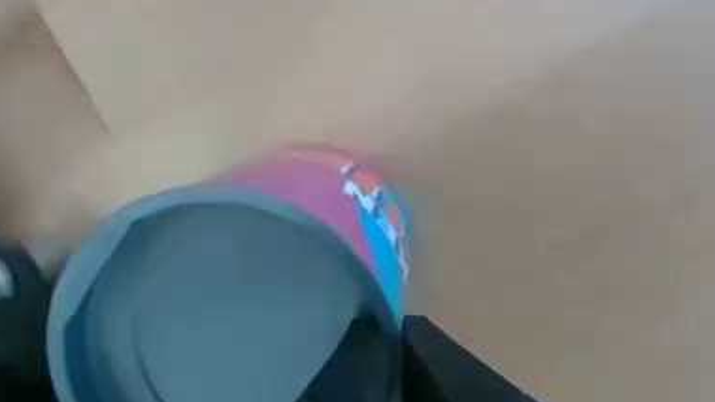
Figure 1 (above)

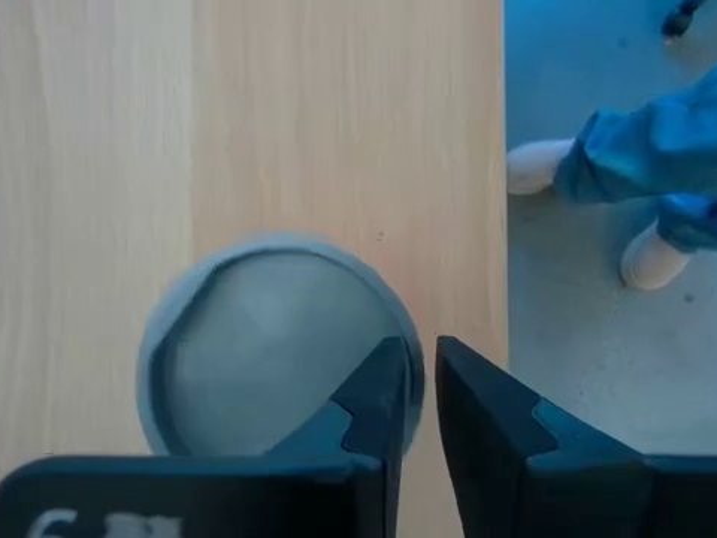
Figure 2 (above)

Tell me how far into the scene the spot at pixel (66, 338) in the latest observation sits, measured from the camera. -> approximately 169 mm
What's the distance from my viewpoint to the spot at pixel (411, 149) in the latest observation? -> approximately 170 mm
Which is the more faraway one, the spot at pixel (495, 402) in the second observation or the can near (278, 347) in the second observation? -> the can near (278, 347) in the second observation
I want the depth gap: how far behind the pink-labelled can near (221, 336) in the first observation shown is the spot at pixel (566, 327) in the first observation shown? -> approximately 70 mm
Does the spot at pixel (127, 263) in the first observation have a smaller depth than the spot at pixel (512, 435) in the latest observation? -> no
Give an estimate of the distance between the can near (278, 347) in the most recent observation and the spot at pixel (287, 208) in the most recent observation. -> approximately 70 mm
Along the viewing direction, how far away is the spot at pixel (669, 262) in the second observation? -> approximately 1031 mm
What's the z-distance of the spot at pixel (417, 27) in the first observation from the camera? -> approximately 173 mm
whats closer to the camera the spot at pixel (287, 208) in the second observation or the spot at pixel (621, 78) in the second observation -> the spot at pixel (287, 208) in the second observation
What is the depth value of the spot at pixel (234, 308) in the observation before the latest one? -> approximately 115 mm
